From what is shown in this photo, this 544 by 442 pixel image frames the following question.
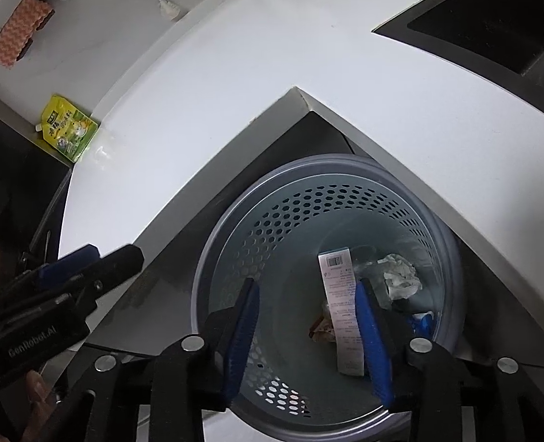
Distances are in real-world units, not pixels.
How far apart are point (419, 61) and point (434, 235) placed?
137 mm

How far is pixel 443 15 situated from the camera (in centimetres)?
21.3

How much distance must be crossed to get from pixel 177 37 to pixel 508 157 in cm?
78.2

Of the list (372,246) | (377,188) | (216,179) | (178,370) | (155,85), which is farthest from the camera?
(155,85)

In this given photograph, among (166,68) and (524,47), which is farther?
(166,68)

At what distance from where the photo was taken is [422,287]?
36.7 cm

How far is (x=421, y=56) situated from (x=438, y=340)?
0.710ft

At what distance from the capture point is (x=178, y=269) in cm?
38.0

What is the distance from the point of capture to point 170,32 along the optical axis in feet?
2.050

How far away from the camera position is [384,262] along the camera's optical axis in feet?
1.324

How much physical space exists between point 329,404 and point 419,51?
1.161 feet

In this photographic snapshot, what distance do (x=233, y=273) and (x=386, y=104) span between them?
0.250 m

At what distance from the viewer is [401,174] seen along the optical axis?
0.179 meters

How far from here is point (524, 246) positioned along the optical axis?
10.4 cm

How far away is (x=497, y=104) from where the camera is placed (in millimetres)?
137

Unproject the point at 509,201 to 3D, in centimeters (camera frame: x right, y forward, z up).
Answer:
(12.1, 11.6, 1.0)

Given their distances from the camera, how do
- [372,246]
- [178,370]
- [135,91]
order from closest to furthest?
[178,370]
[372,246]
[135,91]

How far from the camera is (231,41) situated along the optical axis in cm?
40.7

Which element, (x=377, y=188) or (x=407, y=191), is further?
(x=377, y=188)

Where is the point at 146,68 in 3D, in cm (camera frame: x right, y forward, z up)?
(-34.4, 66.2, 39.9)

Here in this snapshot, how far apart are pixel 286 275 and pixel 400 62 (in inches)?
12.37

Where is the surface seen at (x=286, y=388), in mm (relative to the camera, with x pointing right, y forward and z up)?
(12, 297, -189)

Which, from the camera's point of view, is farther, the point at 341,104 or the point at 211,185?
the point at 211,185
